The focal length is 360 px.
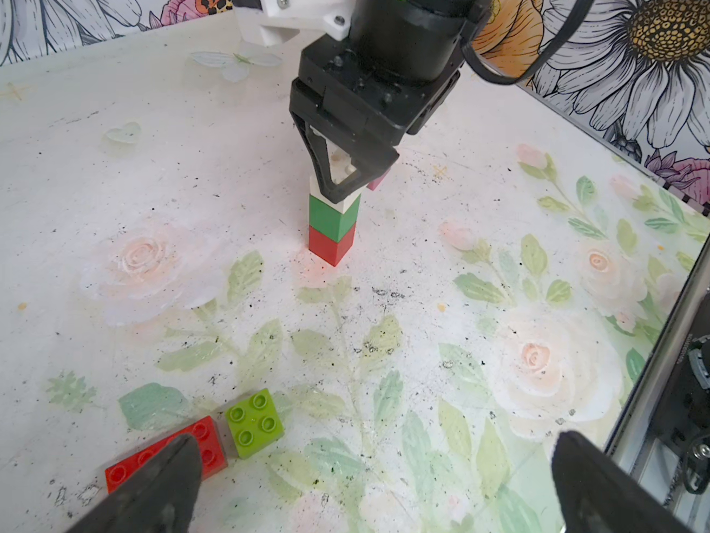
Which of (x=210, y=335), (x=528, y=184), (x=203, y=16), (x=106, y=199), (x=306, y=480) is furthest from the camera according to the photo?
(x=203, y=16)

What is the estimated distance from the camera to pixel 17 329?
11.66 inches

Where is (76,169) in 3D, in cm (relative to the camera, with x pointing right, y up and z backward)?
(-27.4, 9.1, -37.9)

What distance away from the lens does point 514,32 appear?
58.8cm

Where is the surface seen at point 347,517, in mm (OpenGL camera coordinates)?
(-4, -157, -254)

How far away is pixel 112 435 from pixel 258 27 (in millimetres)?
269

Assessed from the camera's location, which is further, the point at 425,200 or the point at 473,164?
the point at 473,164

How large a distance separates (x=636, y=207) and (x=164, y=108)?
59.4 cm

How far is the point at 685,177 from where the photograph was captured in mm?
512

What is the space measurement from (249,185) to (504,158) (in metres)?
0.319

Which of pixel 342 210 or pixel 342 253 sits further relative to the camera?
pixel 342 253

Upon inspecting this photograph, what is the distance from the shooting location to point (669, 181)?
20.91 inches

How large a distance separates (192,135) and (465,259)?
327mm

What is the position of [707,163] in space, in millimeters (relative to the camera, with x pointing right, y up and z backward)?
(513, 140, -485)

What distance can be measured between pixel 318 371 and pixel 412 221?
17.8cm

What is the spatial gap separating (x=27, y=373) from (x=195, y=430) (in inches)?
5.28

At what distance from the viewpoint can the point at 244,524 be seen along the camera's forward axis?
248 mm

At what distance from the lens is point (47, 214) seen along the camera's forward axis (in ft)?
1.145

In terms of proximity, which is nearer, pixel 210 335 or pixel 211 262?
pixel 210 335

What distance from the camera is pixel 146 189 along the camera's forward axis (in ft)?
1.227

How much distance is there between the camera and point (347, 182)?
251mm

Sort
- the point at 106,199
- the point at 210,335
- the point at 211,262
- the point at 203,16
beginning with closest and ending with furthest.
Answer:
the point at 210,335 → the point at 211,262 → the point at 106,199 → the point at 203,16

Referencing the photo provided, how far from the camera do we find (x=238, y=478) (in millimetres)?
260
